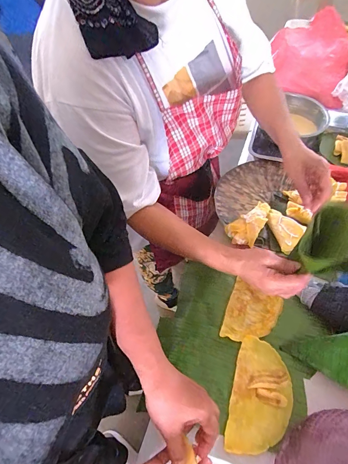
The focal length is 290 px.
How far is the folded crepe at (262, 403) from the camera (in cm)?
47.2
